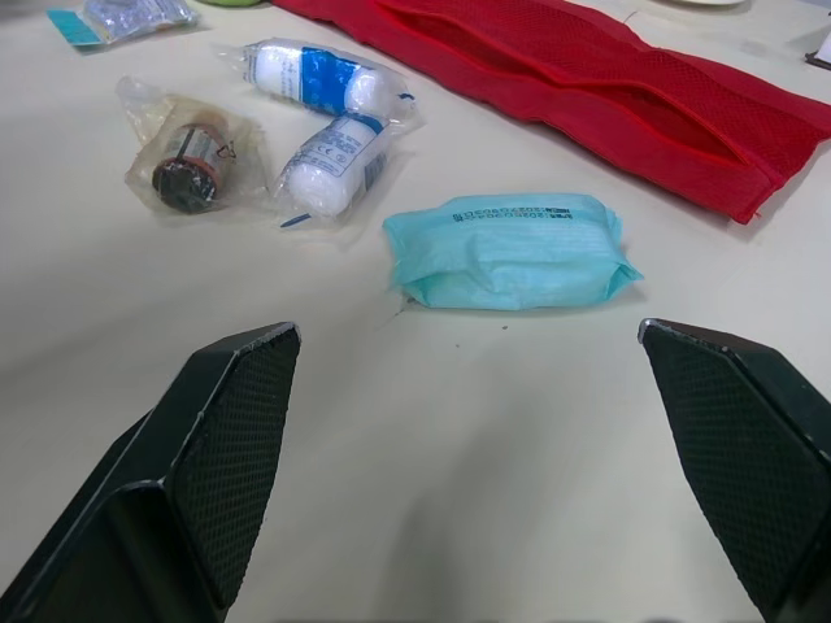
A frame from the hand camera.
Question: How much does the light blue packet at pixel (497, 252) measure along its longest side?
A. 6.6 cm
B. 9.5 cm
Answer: B

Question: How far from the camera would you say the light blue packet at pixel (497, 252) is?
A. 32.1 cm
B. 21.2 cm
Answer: B

